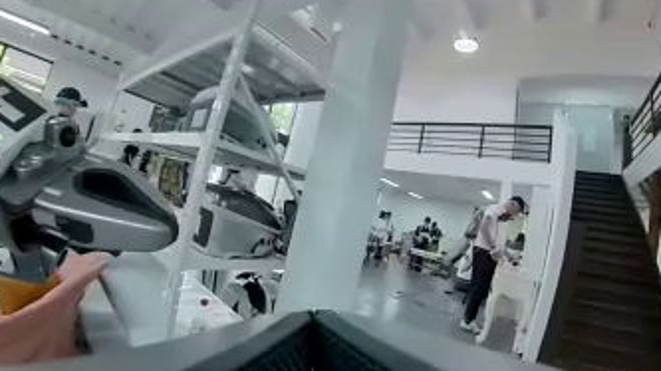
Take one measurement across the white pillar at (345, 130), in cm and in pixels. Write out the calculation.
Physical size ≈ 29.8 cm
Endpoints: (318, 124), (386, 139)
Size in the image = √((386 - 318)² + (139 - 124)²) = 70 px
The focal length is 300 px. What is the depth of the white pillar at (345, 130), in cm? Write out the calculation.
Depth = focal length · physical size / size in the image = 300 · 29.8 / 70 = 127.7 cm
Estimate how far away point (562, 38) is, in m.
5.448
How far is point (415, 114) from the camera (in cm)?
747.4
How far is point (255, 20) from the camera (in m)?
1.012
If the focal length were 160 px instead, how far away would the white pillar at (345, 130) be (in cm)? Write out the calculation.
Depth = focal length · physical size / size in the image = 160 · 29.8 / 70 = 68.1 cm
